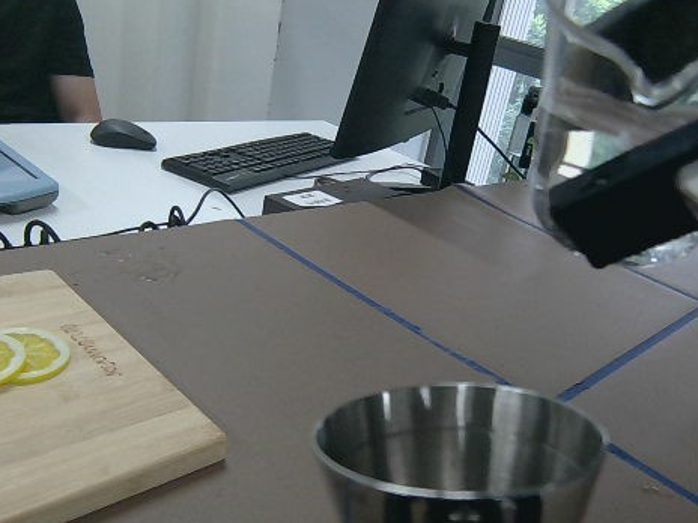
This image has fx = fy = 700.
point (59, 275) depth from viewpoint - 58.0 cm
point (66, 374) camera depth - 43.3 cm
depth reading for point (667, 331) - 71.1 cm
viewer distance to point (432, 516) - 9.7 cm
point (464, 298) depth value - 69.1 cm
